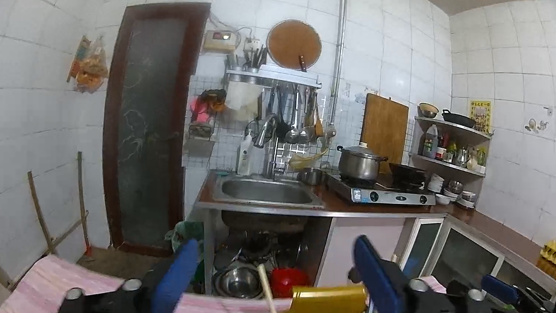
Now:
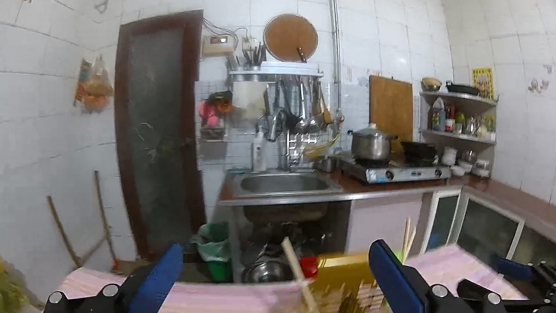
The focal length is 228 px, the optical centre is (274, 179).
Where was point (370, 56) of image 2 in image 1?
[371, 74]
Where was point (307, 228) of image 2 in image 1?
[284, 239]
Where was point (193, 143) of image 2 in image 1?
[180, 137]
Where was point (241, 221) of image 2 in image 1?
[218, 223]
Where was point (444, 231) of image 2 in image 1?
[422, 257]
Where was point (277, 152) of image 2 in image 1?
[263, 159]
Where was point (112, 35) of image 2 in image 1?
[116, 16]
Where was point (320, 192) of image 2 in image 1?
[301, 206]
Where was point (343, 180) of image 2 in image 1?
[326, 196]
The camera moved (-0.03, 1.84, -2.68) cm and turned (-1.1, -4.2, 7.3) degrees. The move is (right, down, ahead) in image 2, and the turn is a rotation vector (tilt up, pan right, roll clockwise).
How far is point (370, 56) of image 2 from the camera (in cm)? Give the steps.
Same point in image 1: (371, 74)
Lens distortion: too large to triangulate
Depth by eye ≈ 142.1 cm
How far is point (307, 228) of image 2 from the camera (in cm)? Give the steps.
Same point in image 1: (284, 239)
Lens distortion: small
Corrected for the turn = (284, 239) rotated by (1.1, 4.2, -7.3) degrees = (308, 232)
Shift in y = 232 − 228 = 4 px, too small to triangulate
Depth by eye ≈ 140.7 cm
